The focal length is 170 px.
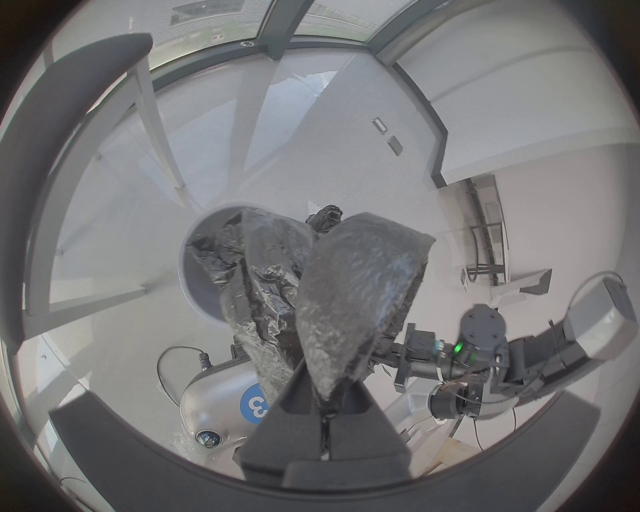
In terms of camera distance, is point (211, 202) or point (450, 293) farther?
point (450, 293)

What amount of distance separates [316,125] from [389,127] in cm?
66.5

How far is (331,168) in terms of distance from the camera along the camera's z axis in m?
0.690

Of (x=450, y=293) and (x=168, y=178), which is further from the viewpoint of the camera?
(x=450, y=293)

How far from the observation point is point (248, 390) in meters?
0.255

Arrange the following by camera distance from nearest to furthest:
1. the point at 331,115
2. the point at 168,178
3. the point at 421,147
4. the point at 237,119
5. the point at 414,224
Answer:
1. the point at 168,178
2. the point at 237,119
3. the point at 331,115
4. the point at 414,224
5. the point at 421,147

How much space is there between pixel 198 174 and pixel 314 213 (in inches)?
16.57

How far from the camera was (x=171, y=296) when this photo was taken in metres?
0.386

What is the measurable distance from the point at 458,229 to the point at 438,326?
101.6 cm

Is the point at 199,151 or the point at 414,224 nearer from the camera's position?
the point at 199,151

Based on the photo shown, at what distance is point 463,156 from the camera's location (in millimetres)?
1051

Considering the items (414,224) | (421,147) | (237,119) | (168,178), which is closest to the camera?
(168,178)

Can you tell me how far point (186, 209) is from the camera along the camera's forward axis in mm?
419

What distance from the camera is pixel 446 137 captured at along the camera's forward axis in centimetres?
153.0

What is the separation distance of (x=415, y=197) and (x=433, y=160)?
728 millimetres

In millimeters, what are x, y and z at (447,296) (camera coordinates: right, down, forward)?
(1064, 331, 1221)

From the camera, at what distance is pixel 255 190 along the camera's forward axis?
0.530 m

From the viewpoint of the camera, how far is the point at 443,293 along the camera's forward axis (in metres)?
1.179

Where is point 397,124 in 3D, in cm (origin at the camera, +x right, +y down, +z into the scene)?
(59.6, -102.2, 105.0)

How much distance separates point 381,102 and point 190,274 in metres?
1.567

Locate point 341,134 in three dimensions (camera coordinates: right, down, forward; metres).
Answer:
(0.105, -0.609, 0.740)

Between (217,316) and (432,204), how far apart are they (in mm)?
1476

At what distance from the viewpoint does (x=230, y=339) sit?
46.0 cm
